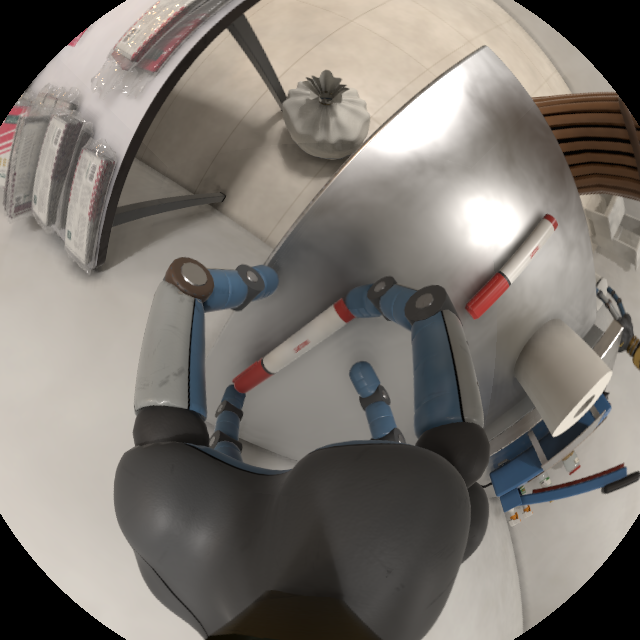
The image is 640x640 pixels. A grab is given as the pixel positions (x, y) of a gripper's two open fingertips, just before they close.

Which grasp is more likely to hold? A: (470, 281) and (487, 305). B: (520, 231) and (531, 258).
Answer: B

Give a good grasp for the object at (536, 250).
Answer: [[493, 252], [519, 278]]

